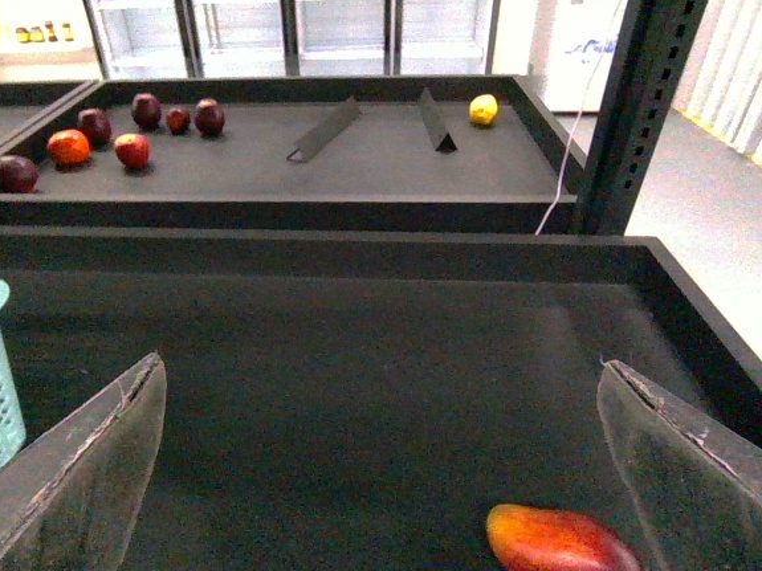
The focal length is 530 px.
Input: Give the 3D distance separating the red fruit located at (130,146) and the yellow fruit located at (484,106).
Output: around 2.8 feet
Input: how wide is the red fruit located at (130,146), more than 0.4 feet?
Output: no
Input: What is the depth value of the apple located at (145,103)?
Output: around 4.5 feet
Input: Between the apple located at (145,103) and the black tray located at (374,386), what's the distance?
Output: around 3.6 feet
